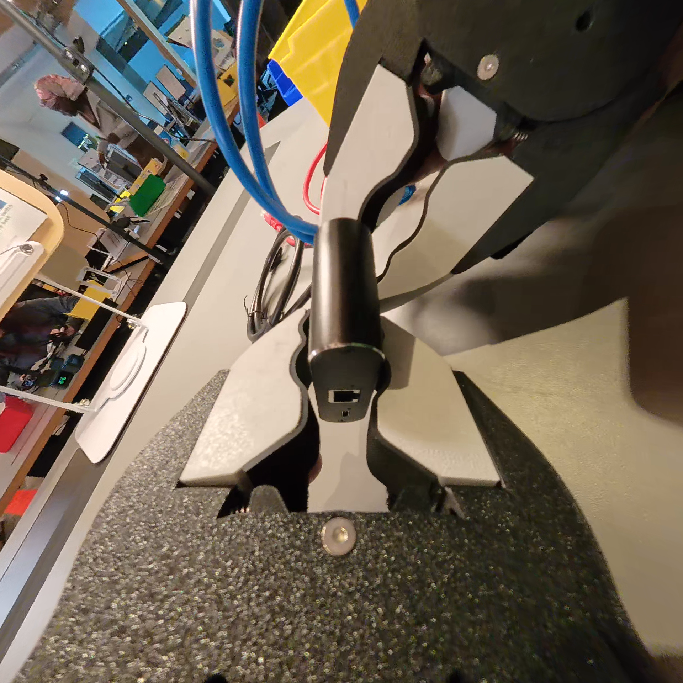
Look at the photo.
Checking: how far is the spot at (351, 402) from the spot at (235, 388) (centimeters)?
3.9 cm
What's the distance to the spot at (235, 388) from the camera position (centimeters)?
8.6 cm
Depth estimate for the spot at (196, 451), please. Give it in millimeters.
68 mm
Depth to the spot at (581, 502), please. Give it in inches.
4.1 in
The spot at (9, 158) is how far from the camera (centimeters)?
112.1 cm
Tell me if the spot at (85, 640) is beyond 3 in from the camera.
No
